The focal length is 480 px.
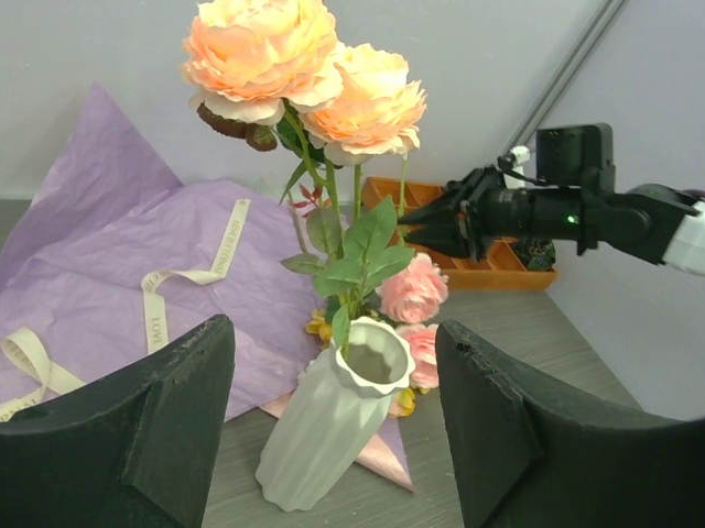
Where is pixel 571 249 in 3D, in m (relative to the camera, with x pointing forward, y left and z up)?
(0.951, -0.433, 0.029)

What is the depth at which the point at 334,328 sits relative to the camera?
33.7 cm

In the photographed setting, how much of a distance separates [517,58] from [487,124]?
5.44 inches

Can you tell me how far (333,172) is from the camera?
11.26 inches

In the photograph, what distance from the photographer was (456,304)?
847 millimetres

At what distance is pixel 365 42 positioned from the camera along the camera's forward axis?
2.421 ft

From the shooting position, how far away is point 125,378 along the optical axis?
92 mm

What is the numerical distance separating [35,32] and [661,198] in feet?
2.28

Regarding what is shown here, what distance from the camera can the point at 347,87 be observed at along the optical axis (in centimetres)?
23.2

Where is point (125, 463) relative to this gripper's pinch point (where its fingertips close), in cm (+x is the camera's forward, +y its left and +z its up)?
(-7.7, 2.9, -1.2)

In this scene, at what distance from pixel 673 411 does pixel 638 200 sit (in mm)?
546

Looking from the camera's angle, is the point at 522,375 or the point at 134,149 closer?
the point at 522,375

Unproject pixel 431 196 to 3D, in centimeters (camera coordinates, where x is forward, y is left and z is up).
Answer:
(101.6, -16.6, 14.4)

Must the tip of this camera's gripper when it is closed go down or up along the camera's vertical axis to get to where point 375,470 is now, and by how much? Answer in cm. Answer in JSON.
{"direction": "down", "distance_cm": 22.1}

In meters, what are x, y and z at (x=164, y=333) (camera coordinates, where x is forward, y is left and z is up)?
(0.547, 0.219, -0.082)

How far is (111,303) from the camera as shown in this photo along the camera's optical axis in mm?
552

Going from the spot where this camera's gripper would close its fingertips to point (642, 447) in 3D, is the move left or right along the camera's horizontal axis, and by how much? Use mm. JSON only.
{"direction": "right", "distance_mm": 35}

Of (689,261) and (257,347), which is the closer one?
(689,261)

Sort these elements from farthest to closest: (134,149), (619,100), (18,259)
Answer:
1. (619,100)
2. (134,149)
3. (18,259)

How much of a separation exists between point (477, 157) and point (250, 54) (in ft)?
3.00

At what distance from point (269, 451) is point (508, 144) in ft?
2.79

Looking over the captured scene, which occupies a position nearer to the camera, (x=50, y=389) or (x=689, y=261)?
(x=689, y=261)

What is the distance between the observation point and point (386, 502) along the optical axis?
0.54m

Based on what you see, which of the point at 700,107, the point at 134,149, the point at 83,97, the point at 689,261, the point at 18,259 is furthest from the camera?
the point at 700,107

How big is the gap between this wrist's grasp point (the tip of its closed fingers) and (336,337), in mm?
197

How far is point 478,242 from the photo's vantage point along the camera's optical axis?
21.44 inches

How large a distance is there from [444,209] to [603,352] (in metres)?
0.56
